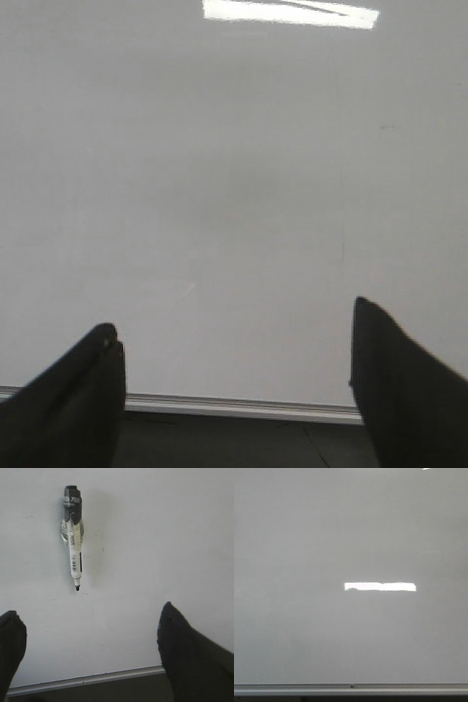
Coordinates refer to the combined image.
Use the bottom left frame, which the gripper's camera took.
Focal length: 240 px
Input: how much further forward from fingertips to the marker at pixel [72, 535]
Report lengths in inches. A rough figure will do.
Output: 7 inches
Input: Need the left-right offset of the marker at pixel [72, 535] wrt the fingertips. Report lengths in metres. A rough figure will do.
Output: left: 0.02 metres
